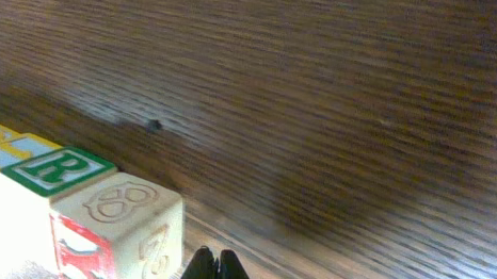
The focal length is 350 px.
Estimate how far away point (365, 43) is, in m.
0.071
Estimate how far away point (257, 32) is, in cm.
8.3
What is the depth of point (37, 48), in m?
0.136
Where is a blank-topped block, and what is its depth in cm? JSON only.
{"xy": [117, 226], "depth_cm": 9.7}
